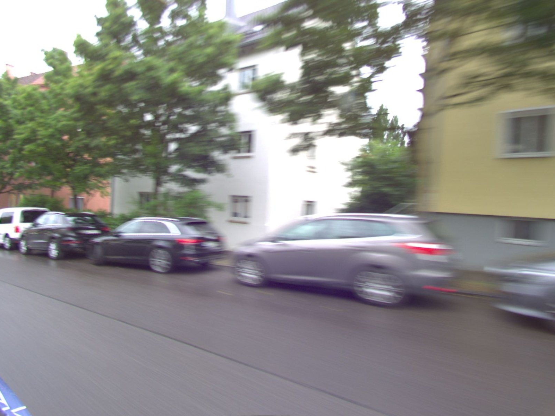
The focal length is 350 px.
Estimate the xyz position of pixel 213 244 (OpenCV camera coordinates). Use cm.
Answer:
(-169, 93, 894)

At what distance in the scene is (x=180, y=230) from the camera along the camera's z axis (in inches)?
341

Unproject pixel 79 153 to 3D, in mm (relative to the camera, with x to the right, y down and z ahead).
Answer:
(-9453, -2506, 16141)

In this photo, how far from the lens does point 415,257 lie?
208 inches

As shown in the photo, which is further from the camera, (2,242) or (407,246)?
(2,242)

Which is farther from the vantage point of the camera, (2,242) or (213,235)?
(2,242)

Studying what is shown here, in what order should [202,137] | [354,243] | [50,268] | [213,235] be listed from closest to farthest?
1. [354,243]
2. [213,235]
3. [50,268]
4. [202,137]

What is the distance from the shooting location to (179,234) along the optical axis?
28.0ft

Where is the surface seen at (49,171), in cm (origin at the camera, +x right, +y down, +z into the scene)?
(-1147, -181, 1699)

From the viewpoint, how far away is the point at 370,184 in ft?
50.8

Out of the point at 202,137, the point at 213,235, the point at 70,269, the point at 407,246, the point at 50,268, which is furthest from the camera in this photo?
the point at 202,137

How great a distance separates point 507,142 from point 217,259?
27.5ft

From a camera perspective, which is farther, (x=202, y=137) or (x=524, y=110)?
(x=202, y=137)

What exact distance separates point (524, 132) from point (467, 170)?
124 inches

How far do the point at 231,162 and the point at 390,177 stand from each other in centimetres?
711

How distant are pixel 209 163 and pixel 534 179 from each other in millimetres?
9549

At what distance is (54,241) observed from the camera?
443 inches

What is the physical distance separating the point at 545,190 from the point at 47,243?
48.7 ft

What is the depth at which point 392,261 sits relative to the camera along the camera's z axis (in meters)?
5.42

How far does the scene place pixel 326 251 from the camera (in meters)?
6.08

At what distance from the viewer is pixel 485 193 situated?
9795mm

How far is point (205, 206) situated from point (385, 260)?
818 cm

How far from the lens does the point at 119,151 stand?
1462cm
